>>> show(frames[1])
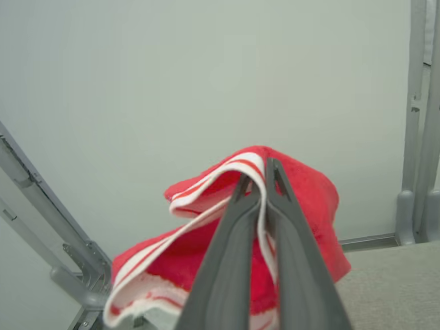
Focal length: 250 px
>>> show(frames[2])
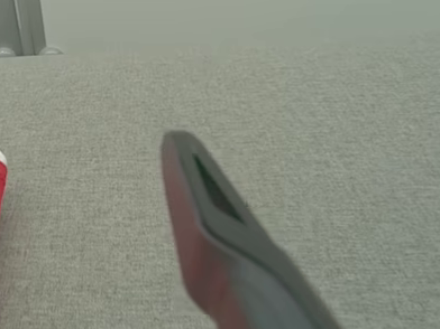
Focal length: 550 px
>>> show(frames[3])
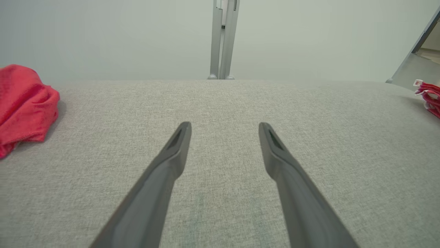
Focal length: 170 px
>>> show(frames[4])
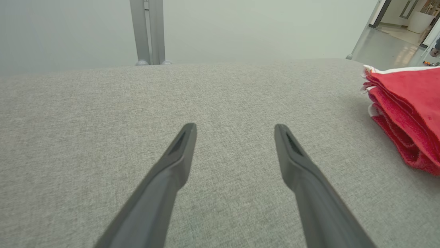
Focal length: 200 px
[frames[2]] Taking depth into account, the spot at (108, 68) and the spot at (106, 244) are 0.188 m apart.
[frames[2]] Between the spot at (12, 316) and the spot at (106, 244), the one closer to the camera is the spot at (12, 316).
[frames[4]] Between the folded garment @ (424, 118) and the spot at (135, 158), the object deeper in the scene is the folded garment @ (424, 118).
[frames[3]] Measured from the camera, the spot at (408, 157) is 0.211 m away.
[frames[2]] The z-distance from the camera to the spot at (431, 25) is 0.805 m.
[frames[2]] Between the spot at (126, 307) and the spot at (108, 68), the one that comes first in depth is the spot at (126, 307).
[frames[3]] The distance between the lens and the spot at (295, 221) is 0.058 m.
